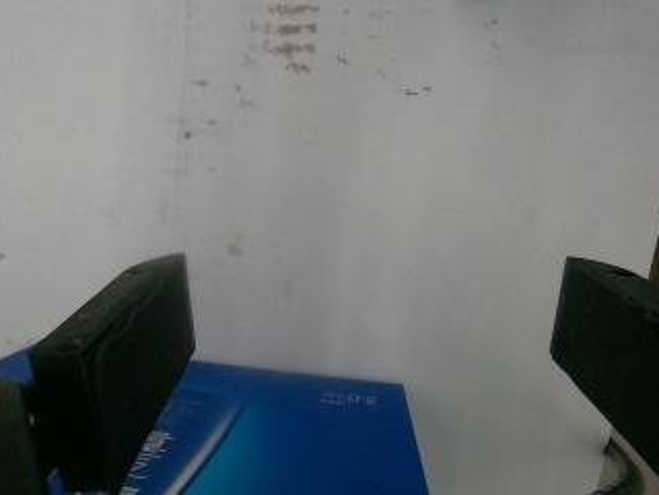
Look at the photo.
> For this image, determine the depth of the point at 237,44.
About 0.265 m.
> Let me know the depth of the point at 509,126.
About 0.265 m.
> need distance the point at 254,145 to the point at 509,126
About 0.153 m.
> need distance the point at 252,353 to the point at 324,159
About 0.132 m.
